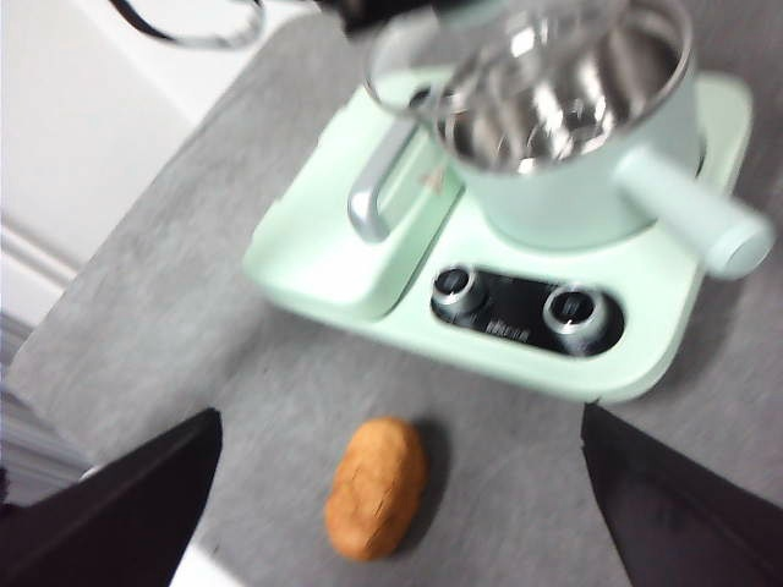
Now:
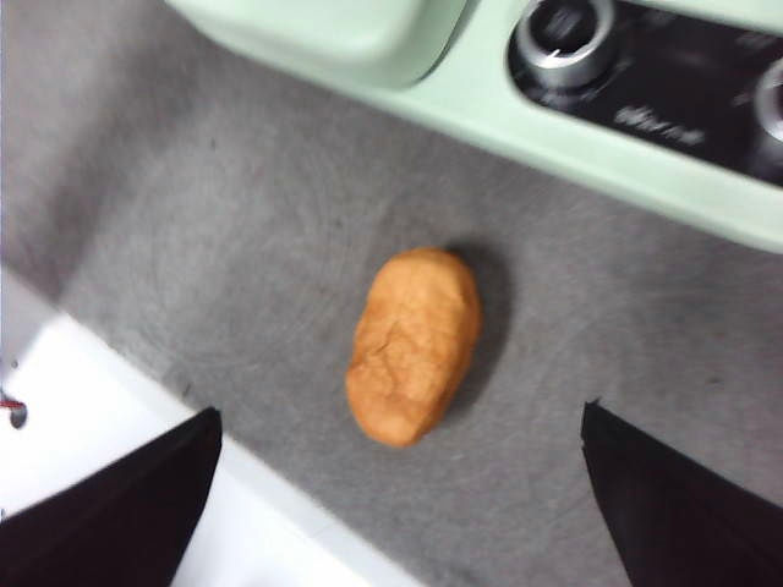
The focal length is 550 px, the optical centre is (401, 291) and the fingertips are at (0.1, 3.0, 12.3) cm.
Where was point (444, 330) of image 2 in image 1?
[391, 465]
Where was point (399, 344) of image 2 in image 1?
[361, 476]
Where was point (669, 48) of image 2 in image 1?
[512, 292]
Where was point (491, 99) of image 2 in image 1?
[423, 323]
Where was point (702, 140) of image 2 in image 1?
[529, 335]
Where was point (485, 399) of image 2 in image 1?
[429, 534]
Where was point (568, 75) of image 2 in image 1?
[460, 306]
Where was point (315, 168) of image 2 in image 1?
[328, 379]
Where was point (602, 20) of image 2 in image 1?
[470, 276]
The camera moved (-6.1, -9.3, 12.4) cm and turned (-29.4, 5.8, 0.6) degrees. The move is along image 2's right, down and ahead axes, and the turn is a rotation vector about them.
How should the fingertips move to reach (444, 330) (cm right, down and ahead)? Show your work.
Same point in image 1: (391, 465)
Lens distortion: small
Without the rotation = (391, 465) rotated by (29.4, -5.8, -0.6) degrees = (335, 176)
Disparity in y = 176 - 330 = -154 px
Pixels from centre = 176 - 291 = -115 px
Depth = (focal length * move down - pixels from centre * move ahead) / disparity = (550 * (-9.3) - (-115) * 12.4) / (-154) = (-5115 - (-1426)) / (-154) = -3689 / (-154) = 24.0 cm
Right of the camera = (x - centre x) * depth / focal length = (444 - 401) * 24.0 / 550 = 1.9 cm
Down from the camera = (y - centre y) * depth / focal length = (330 - 291) * 24.0 / 550 = 1.7 cm
From the fingertips = (right, down, depth) - fingertips = (1.9, 1.7, 24.0) - (0.1, 3.0, 12.3) = (1.8, -1.3, 11.7) cm
Between the fingers? no
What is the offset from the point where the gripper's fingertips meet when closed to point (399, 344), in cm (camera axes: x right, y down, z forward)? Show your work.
Same point in image 1: (361, 476)
Lens distortion: small
Without the rotation = (361, 476) rotated by (29.4, -5.8, -0.6) degrees = (306, 187)
Disparity in y = 187 - 344 = -157 px
Pixels from centre = 187 - 291 = -104 px
Depth = (focal length * move down - pixels from centre * move ahead) / disparity = (550 * (-9.3) - (-104) * 12.4) / (-157) = (-5115 - (-1289.6)) / (-157) = -3825.4 / (-157) = 24.4 cm
Right of the camera = (x - centre x) * depth / focal length = (399 - 401) * 24.4 / 550 = -0.1 cm
Down from the camera = (y - centre y) * depth / focal length = (344 - 291) * 24.4 / 550 = 2.4 cm
From the fingertips = (right, down, depth) - fingertips = (-0.1, 2.4, 24.4) - (0.1, 3.0, 12.3) = (-0.2, -0.6, 12.1) cm
Between the fingers? no
